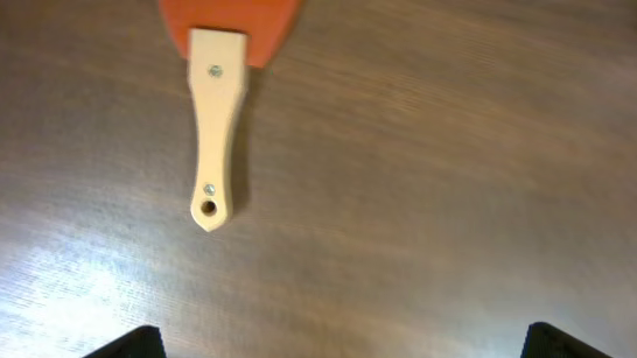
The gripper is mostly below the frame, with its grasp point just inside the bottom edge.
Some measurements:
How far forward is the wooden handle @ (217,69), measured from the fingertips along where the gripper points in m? 0.183
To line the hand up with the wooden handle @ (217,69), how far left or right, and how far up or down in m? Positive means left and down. (+0.081, -0.048)
